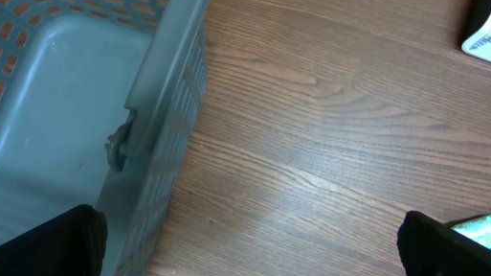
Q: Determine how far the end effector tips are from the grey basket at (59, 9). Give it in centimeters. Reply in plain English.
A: Measured at the fingertips, my distance to the grey basket is 41.2 centimeters.
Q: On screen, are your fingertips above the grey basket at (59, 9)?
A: No.
